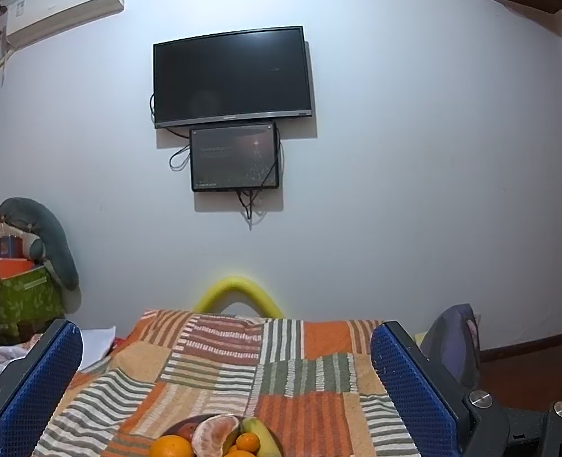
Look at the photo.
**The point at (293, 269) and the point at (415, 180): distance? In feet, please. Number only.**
2.3

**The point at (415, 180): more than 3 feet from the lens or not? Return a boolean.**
True

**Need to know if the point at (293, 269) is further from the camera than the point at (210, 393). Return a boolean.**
True

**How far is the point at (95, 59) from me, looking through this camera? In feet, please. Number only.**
5.0

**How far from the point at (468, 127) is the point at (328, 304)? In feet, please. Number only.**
3.6

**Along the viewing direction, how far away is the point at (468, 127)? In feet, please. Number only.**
4.9

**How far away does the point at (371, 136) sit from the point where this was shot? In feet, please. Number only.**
5.0

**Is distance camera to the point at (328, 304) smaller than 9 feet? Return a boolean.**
True

